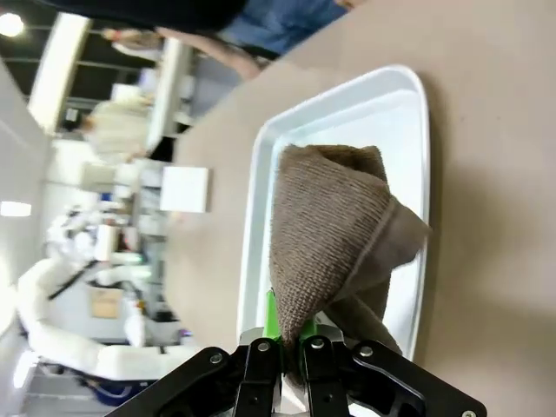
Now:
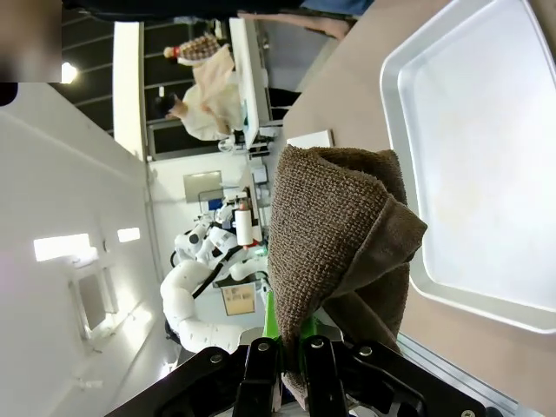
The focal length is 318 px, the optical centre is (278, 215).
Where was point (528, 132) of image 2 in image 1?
hidden
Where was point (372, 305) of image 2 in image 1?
on the gripper
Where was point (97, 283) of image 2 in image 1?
out of view
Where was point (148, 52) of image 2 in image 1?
[94, 29]
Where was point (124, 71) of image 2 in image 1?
[62, 39]
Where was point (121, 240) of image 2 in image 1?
[3, 213]
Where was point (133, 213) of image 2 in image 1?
[25, 187]
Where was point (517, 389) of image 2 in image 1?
out of view
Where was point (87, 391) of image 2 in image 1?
out of view
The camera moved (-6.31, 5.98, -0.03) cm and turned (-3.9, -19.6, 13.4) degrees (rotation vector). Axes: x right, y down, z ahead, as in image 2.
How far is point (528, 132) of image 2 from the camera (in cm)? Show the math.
Same point in image 1: hidden, so can't triangulate
Estimated depth ≈ 23.6 cm
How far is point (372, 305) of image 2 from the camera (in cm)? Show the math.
Same point in image 1: it moves with the camera, so can't triangulate
Estimated depth ≈ 14.2 cm
